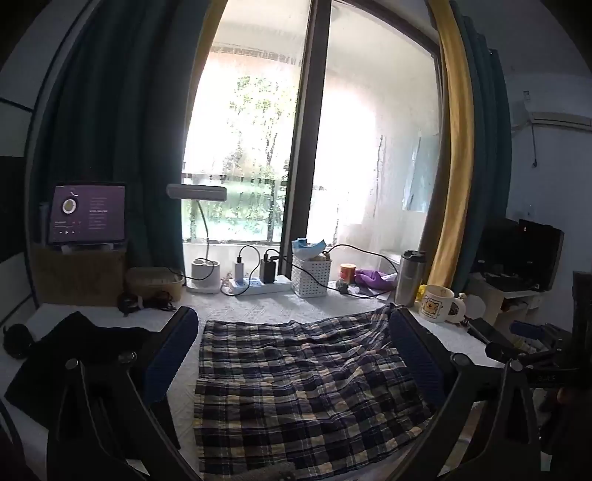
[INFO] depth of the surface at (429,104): 0.843 m.
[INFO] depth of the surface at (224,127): 0.617 m.
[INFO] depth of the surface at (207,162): 0.628 m.
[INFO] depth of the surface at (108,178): 0.449 m.
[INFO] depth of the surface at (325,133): 0.707 m.
